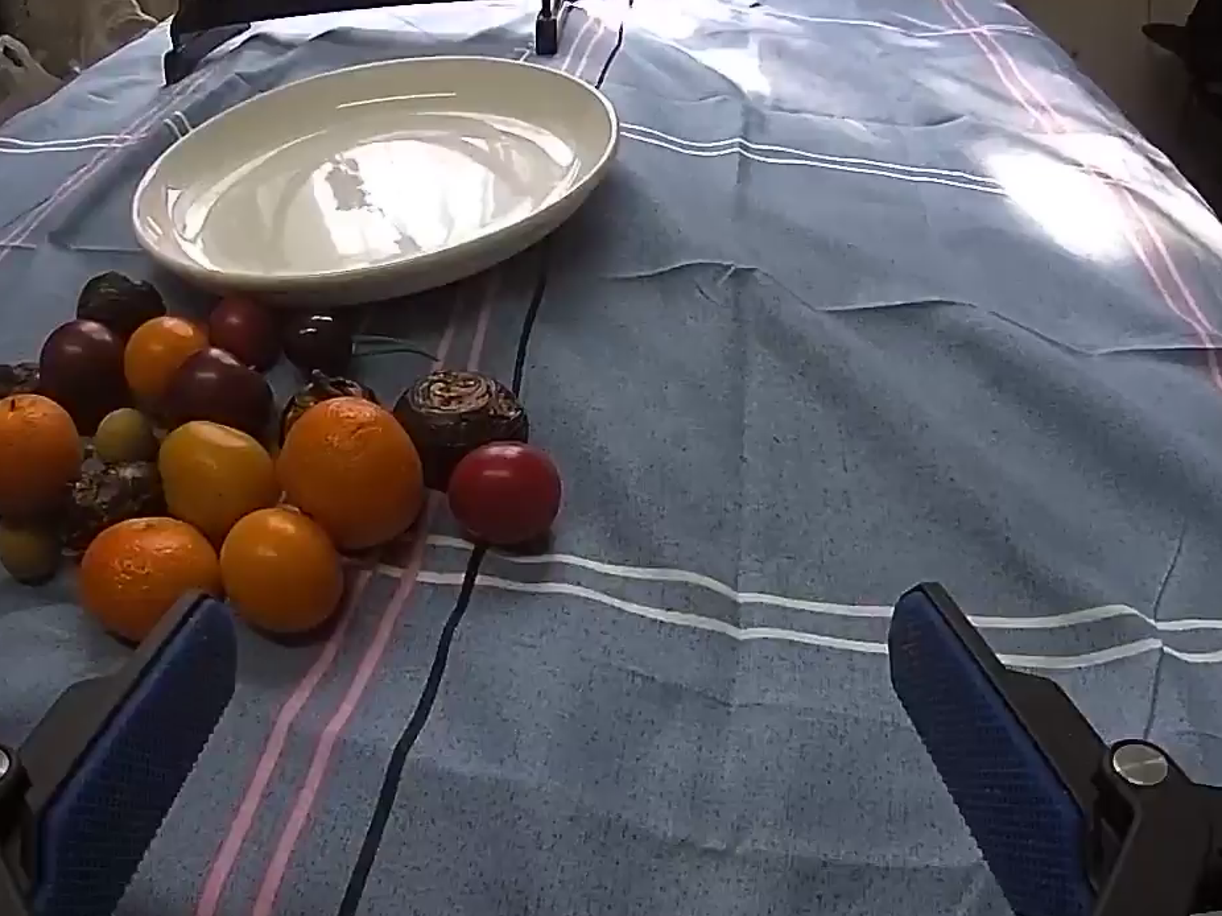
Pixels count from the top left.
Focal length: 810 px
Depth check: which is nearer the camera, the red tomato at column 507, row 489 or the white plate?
the red tomato
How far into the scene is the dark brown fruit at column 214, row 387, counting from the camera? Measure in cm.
26.3 cm
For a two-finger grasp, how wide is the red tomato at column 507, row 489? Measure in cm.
3.3 cm
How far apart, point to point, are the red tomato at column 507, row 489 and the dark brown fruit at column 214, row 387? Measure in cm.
11.3 cm
